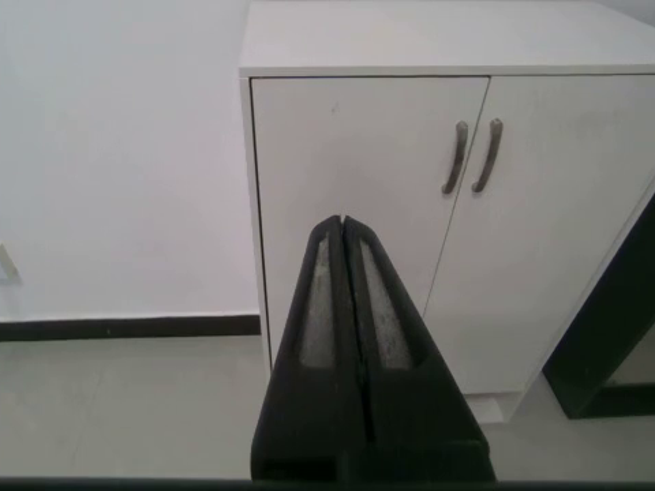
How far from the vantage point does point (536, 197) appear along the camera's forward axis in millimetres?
492

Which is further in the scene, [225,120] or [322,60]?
[225,120]

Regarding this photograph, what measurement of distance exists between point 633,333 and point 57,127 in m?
0.90

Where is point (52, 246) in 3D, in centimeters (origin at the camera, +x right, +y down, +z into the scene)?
(-48.8, 0.1, 76.9)

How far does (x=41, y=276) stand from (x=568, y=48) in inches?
34.94

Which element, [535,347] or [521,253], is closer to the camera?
[521,253]

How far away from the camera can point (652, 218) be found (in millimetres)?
649

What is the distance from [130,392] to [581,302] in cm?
79.9

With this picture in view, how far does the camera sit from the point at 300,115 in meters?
0.39

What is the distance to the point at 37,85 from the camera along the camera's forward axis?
0.59m

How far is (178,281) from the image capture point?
2.813ft

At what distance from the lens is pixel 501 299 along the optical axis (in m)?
0.60

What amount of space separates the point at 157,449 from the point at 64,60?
2.130 ft

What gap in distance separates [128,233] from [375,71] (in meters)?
0.57

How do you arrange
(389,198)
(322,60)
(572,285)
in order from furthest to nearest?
(572,285) → (389,198) → (322,60)

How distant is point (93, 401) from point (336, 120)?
30.03 inches

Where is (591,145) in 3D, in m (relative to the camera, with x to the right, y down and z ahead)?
(0.261, -0.099, 0.455)

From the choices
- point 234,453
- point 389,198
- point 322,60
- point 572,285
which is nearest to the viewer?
point 322,60

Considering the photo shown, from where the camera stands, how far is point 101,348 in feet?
3.02

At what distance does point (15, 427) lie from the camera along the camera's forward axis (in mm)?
800

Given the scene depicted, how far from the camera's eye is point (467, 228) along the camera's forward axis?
51.2cm

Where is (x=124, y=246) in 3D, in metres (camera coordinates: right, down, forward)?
(-0.364, 0.001, 0.785)

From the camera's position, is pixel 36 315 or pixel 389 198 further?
pixel 36 315
